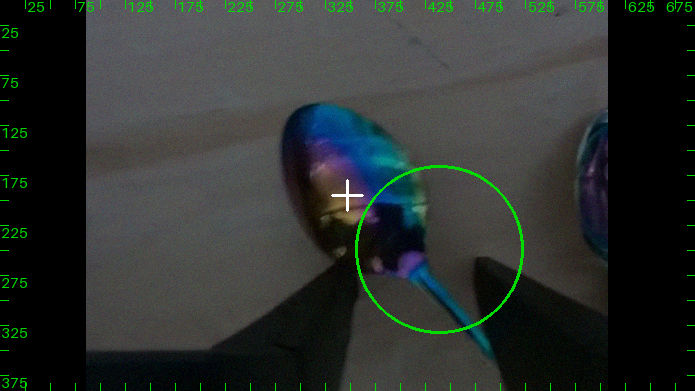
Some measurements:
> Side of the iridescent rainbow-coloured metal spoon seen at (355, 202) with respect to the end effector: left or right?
left
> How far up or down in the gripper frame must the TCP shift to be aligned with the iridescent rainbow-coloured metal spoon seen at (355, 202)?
2.6 cm up
